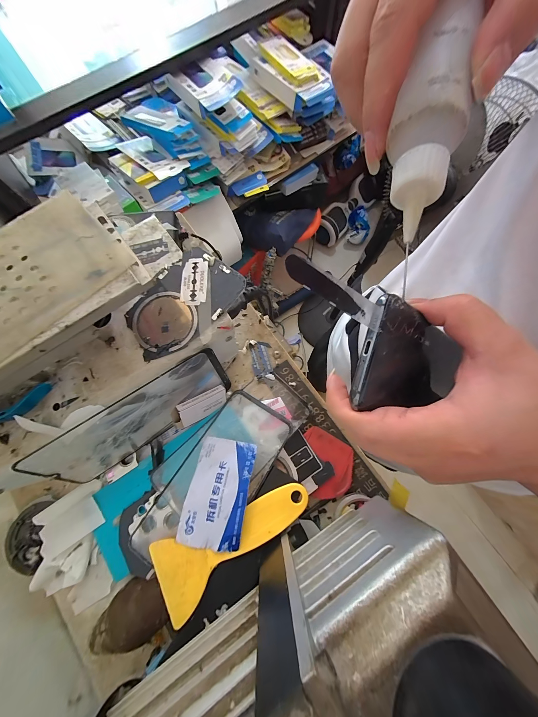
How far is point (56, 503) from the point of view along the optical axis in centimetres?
22.8

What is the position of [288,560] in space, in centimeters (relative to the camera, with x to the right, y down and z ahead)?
(1.4, 14.1, 16.9)

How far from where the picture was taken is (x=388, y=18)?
0.11m

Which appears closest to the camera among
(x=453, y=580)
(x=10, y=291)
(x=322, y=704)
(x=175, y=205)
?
(x=322, y=704)

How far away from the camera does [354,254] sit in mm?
1553

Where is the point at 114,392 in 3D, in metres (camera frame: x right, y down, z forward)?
(-0.120, 0.027, 0.188)

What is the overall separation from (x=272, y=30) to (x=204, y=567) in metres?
1.40

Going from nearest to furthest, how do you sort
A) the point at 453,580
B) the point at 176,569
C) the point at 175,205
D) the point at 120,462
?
the point at 453,580
the point at 176,569
the point at 120,462
the point at 175,205

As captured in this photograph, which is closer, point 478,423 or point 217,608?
point 478,423

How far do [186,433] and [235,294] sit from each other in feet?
0.47

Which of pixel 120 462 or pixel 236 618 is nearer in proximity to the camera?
pixel 236 618

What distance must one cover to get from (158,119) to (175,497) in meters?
0.98

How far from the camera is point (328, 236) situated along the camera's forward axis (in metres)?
1.46

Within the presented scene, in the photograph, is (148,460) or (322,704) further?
(148,460)

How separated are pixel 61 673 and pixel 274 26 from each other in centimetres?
151.5

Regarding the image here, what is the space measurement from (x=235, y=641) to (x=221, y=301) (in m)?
0.22

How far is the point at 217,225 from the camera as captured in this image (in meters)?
0.81

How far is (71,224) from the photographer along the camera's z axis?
159mm

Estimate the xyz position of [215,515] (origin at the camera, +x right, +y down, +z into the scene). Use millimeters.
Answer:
(-45, 131, 202)

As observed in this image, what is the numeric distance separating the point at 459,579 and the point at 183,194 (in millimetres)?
951

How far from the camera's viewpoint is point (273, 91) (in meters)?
0.78

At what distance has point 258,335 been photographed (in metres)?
0.28

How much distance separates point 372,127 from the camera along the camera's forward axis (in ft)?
0.42
